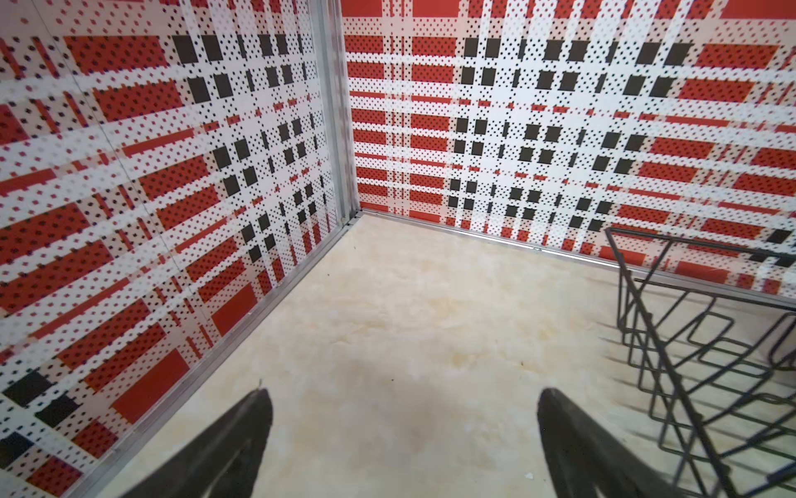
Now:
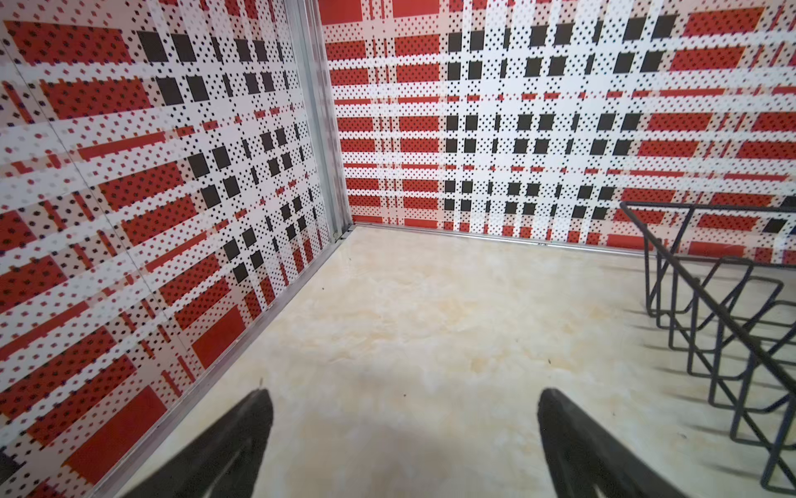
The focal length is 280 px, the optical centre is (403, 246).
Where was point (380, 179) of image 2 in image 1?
[389, 170]
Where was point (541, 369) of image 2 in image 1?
[514, 369]
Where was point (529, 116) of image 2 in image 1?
[536, 126]
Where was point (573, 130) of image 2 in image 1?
[578, 144]
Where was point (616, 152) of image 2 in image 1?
[617, 170]
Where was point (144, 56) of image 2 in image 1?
[177, 59]
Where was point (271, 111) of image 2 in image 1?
[289, 102]
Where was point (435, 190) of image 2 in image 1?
[440, 187]
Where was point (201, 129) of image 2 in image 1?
[225, 124]
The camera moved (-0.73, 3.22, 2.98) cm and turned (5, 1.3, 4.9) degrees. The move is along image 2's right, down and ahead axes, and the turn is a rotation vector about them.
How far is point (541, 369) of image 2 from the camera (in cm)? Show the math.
Same point in image 1: (514, 369)
Lens distortion: small, but non-square pixels can throw off triangulation
Depth by eye ~ 27.1 cm
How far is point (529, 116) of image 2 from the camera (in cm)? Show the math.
Same point in image 1: (536, 126)
Lens distortion: small, but non-square pixels can throw off triangulation
Depth by eye ~ 42.3 cm
